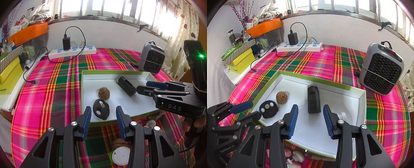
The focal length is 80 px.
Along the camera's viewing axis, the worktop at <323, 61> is 29.1 centimeters out.
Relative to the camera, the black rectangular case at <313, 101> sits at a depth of 16.3 centimeters.
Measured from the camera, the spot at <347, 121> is 14.5 centimeters away.
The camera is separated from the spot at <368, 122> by 13.4 centimeters.
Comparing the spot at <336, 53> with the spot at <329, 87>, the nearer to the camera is the spot at <329, 87>.
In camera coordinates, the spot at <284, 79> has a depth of 24.1 centimeters.
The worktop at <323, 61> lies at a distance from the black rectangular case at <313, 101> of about 18.3 centimeters.
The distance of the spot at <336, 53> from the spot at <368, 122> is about 31.0 centimeters.
